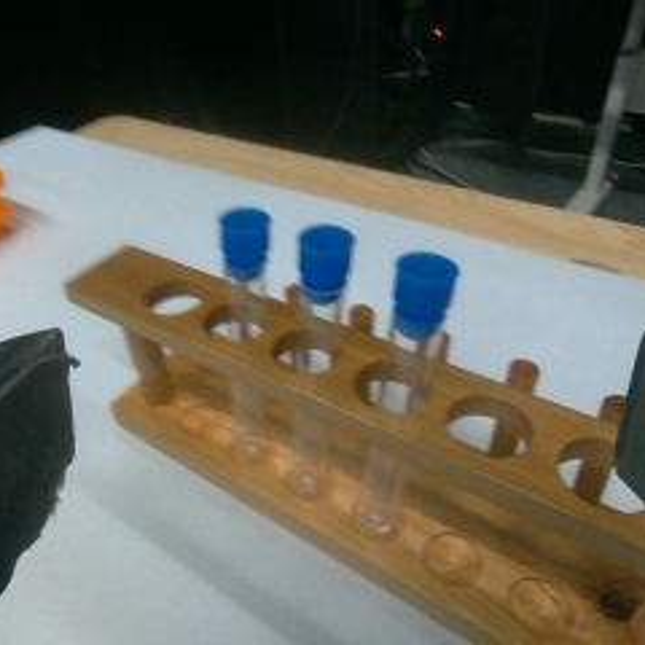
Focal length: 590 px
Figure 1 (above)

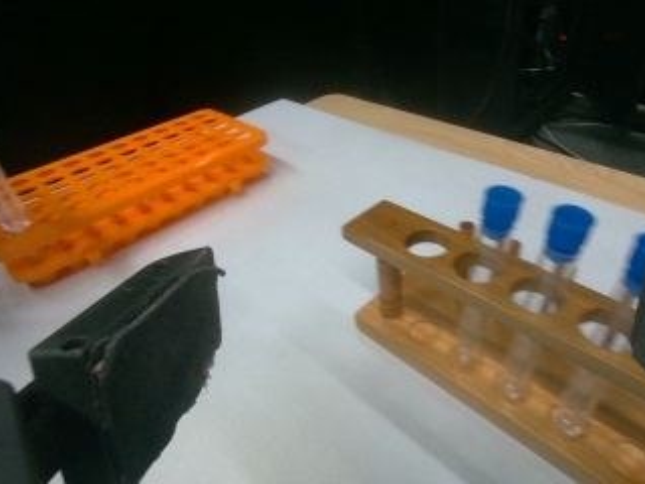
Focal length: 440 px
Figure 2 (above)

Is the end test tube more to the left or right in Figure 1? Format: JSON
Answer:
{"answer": "right"}
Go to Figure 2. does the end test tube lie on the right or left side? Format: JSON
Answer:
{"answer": "right"}
